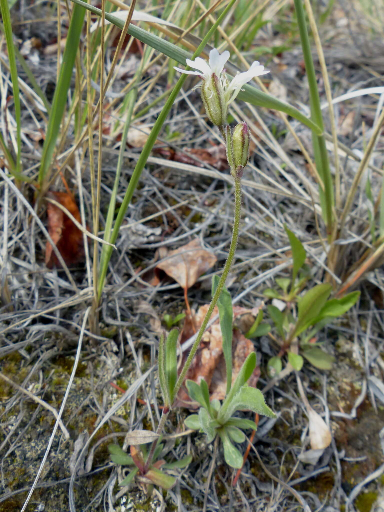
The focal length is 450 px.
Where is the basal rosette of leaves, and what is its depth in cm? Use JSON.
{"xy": [226, 410], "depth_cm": 14.7}
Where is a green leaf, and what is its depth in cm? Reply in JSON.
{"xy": [225, 326], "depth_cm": 15.6}
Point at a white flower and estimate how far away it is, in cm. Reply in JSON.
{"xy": [218, 70], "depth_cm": 12.2}
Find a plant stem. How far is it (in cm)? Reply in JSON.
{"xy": [210, 310], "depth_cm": 12.3}
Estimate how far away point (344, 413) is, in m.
0.171
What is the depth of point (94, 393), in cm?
15.7
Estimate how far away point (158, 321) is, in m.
0.177
